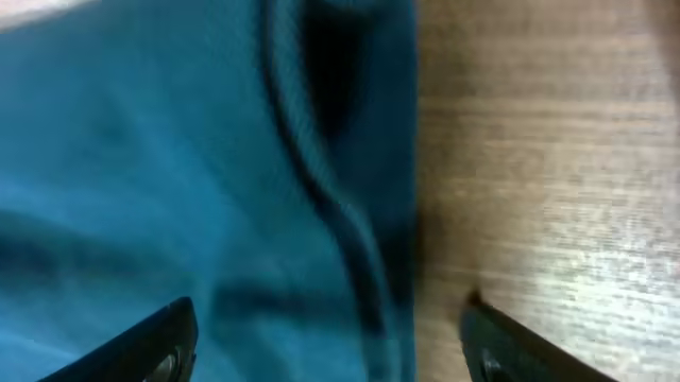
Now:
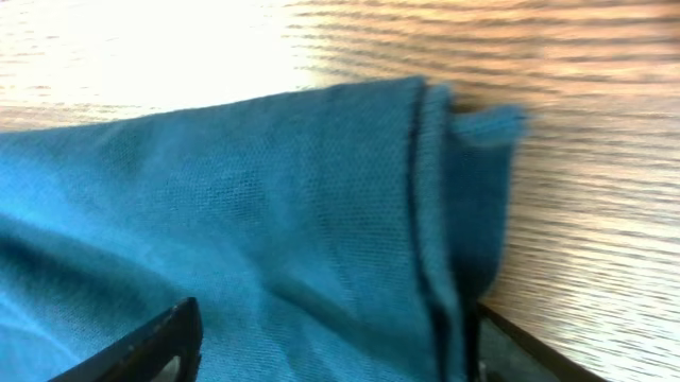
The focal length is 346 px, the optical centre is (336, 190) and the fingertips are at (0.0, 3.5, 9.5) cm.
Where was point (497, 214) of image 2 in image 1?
[409, 104]
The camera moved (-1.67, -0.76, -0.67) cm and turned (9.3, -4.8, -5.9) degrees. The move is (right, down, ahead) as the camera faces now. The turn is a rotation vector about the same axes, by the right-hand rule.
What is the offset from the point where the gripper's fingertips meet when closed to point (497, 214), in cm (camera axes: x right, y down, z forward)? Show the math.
In image 1: (409, 104)
Lens distortion: small
With the camera's turn undone = (409, 104) rotated by (-9.3, 4.8, 5.9) degrees = (443, 170)
Parallax in x = 443 − 497 = -54 px
Pixels from centre = 443 − 336 = 107 px
Depth = (focal length × move right − pixels from centre × move ahead) / parallax = (346 × (-1.67) − 107 × (-0.67)) / (-54) = (-577.82 − (-71.69)) / (-54) = -506.13 / (-54) = 9.4 cm
Right of the camera = (x − centre x) × depth / focal length = (497 − 336) × 9.4 / 346 = 4.4 cm
Down from the camera = (y − centre y) × depth / focal length = (214 − 190) × 9.4 / 346 = 0.7 cm
Offset = (right, down, depth) − fingertips = (4.4, 0.7, 9.4) − (0.0, 3.5, 9.5) = (4.4, -2.8, -0.1) cm
Between the fingers? no
